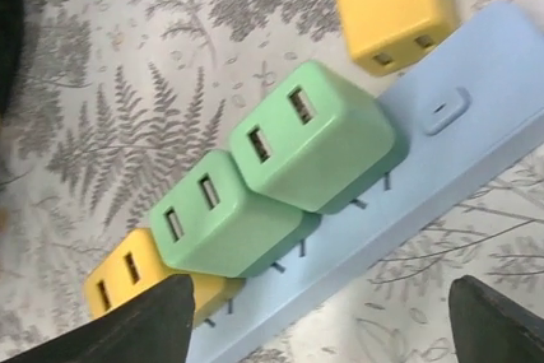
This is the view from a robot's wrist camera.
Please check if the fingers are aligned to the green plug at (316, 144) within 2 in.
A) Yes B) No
A)
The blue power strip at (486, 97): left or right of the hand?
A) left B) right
B)
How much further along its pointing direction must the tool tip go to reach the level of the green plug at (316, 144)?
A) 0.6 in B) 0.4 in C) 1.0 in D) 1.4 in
D)
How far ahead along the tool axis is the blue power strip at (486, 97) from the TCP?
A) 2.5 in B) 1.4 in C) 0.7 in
A)
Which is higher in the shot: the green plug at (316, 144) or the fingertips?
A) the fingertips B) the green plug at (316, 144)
B)
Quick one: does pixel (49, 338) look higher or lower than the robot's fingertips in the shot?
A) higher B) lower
B)
